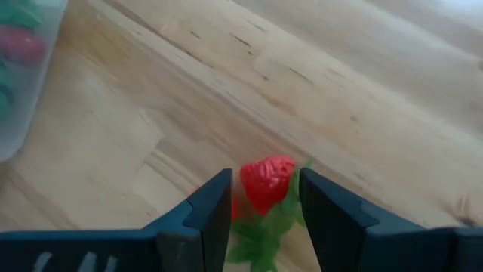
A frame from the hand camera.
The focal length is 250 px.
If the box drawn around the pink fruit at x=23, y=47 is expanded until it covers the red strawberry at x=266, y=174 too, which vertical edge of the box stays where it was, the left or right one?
Left.
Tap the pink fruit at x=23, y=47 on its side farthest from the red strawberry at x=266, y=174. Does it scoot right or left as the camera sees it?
Right.
